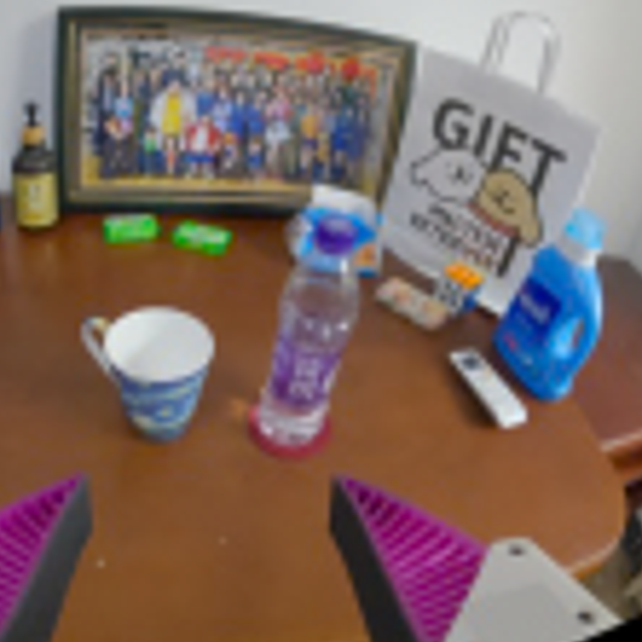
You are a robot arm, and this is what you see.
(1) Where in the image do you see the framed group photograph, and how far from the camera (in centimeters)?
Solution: (234,107), 76 cm
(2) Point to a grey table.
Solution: I can't answer that: there isn't a grey table in the photo.
